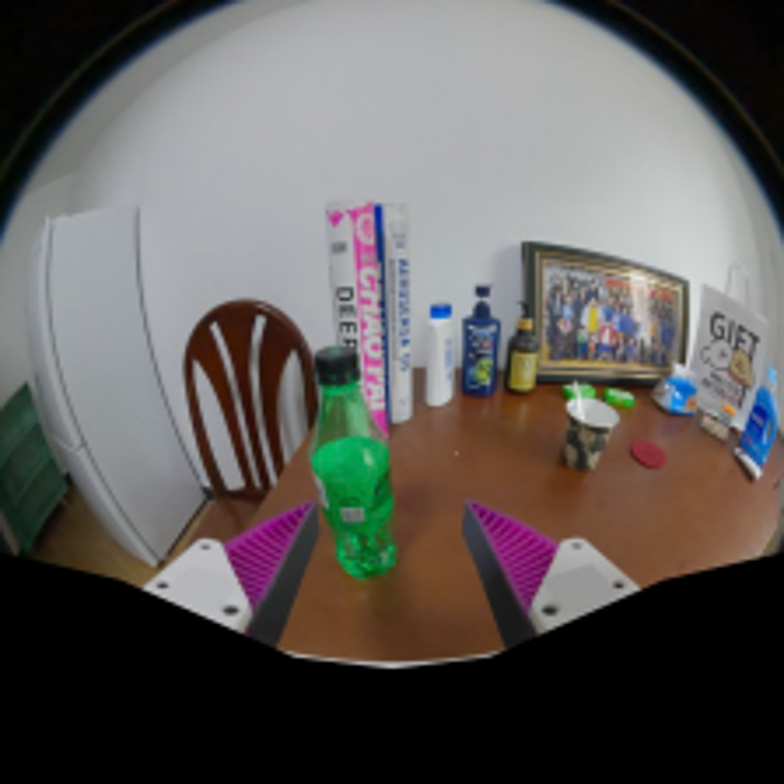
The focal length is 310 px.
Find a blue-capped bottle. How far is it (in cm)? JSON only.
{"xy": [481, 330], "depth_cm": 60.4}
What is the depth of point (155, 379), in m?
1.008
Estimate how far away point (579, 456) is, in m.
0.411
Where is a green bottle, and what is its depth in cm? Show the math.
Pixel: (348, 456)
Edge pixels: (314, 466), (387, 457)
Apparent size = √((387 − 314)² + (466 − 457)²) = 74 px
Real size ≈ 5.6 cm
Distance = focal length × real size ÷ apparent size = 310 × 5.6 ÷ 74 = 23.5 cm
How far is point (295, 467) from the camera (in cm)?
48.2
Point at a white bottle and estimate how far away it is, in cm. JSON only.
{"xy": [439, 362], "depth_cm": 60.4}
